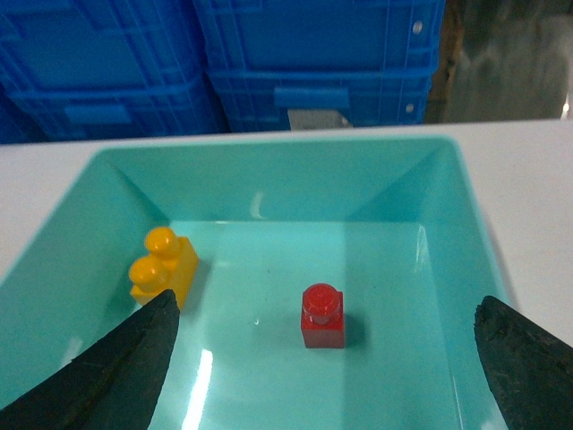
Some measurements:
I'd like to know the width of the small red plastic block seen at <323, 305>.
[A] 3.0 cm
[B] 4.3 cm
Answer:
A
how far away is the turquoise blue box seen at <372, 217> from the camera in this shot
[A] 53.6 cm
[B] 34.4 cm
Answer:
B
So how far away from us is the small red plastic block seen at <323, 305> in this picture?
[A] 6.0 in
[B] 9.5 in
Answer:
B
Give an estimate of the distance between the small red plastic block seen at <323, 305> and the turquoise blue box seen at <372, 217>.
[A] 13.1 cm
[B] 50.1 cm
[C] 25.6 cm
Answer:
A
